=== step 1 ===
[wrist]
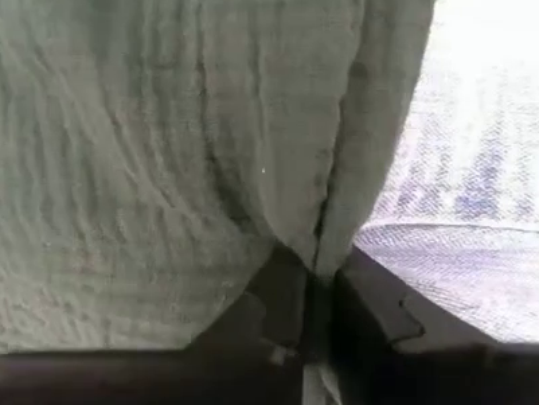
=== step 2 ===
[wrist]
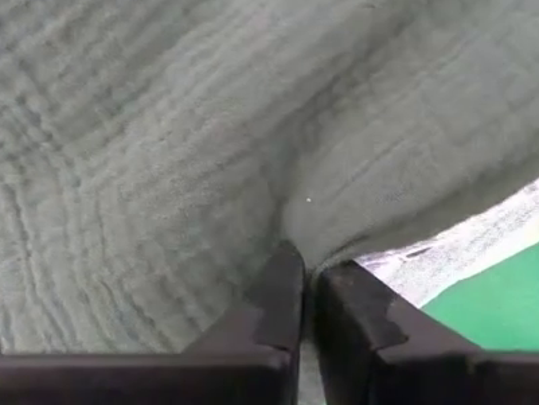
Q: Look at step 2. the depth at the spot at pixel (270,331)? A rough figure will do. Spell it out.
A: sixty-two millimetres
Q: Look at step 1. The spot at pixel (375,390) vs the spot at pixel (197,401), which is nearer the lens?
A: the spot at pixel (197,401)
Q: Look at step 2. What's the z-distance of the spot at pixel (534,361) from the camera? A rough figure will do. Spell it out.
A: thirty-five millimetres
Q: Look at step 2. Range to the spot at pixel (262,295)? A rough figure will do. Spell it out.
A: seventy-three millimetres
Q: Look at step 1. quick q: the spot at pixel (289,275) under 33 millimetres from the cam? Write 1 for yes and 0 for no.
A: 0
